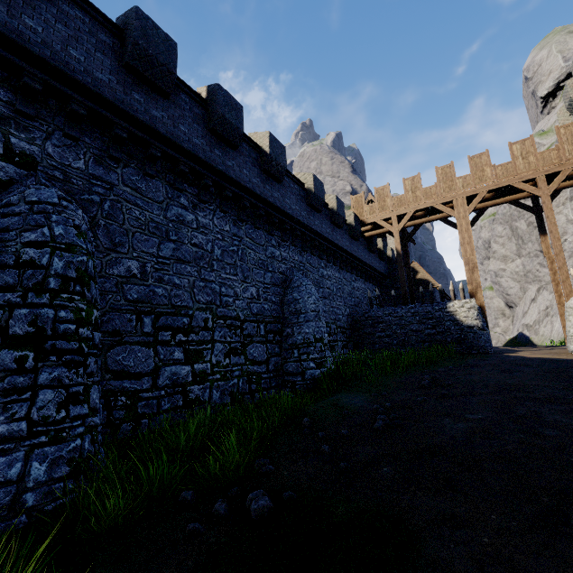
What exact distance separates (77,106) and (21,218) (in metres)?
3.49

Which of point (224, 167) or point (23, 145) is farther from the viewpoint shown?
point (224, 167)

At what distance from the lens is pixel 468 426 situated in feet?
20.5

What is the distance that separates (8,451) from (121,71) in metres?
9.11

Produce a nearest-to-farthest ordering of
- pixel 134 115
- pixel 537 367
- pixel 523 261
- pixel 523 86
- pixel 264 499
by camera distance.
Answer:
pixel 264 499 → pixel 134 115 → pixel 537 367 → pixel 523 261 → pixel 523 86

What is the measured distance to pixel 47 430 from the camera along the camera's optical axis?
4598 mm

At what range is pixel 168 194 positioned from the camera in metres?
9.19

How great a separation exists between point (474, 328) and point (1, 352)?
19.1 meters

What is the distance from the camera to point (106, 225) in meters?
7.49

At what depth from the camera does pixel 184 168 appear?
30.9 feet

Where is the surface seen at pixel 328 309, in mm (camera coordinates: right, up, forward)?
(2500, -1360, 17465)

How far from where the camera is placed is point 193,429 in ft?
20.9

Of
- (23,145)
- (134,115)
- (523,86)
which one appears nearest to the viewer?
(23,145)

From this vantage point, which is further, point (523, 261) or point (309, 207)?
point (523, 261)

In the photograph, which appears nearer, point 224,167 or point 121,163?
point 121,163

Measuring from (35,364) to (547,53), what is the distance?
89145mm

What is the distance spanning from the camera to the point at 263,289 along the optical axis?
1256 centimetres

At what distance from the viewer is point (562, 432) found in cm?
551

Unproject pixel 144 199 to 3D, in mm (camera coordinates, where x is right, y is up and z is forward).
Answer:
(-4168, 2547, 8492)

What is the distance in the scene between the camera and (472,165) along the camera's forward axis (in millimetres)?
18155

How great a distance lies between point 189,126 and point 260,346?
8.36 meters

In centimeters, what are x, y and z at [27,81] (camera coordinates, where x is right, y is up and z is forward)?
(-556, 440, 621)

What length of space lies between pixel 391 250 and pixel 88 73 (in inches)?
1057
